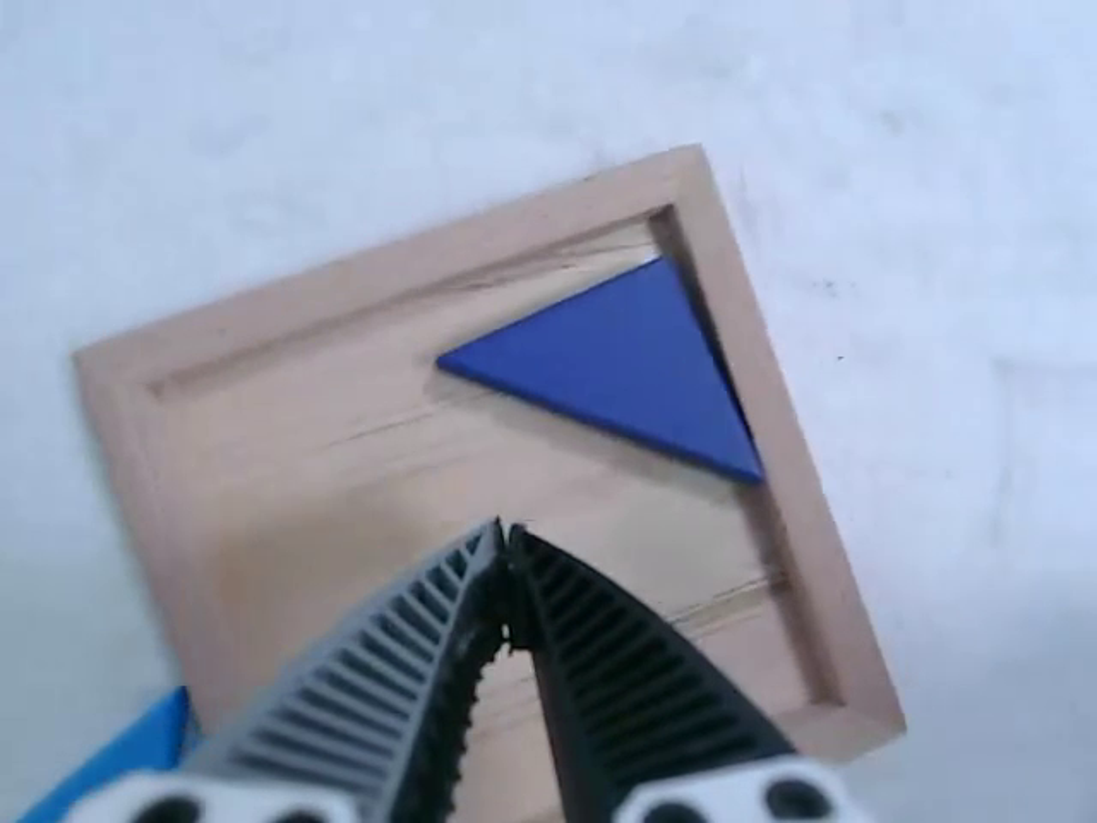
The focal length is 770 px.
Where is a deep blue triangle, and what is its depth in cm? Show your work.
Location: (617, 369)
Edge pixels: (596, 427), (661, 255)
Span in the image = √((661 − 596)² + (427 − 255)²) = 184 px
Physical span ≈ 3.5 cm
Depth = focal length × physical span / span in the image = 770 × 3.5 / 184 = 14.6 cm
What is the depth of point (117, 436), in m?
0.141
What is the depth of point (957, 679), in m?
0.154
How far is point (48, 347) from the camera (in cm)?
14.1
